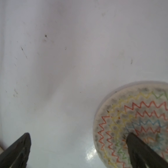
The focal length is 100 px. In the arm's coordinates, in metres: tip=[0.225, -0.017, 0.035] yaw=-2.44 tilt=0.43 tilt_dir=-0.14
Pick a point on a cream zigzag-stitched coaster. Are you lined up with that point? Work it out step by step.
Cream zigzag-stitched coaster: at (153, 121)
Going straight down, the gripper lands at: (82, 124)
Gap right in the picture: about 0.070 m
Gap up in the picture: about 0.016 m
Picture right, in the arm's axes = (cos(yaw), sin(yaw)) = (cos(-2.44), sin(-2.44)) = (-0.764, -0.645)
Picture up, in the arm's axes = (-sin(yaw), cos(yaw)) = (0.645, -0.764)
Move = gap right * picture right + gap up * picture up = 0.070 * (-0.764, -0.645) + 0.016 * (0.645, -0.764) = (-0.043, -0.057) m
New position = tip + move = (0.225, -0.017) + (-0.043, -0.057) = (0.182, -0.074) m
Length of the move = sqrt((-0.043)^2 + (-0.057)^2) = 0.071 m
Lined up (within 0.02 m)? 0.071 >= 0.02, so no
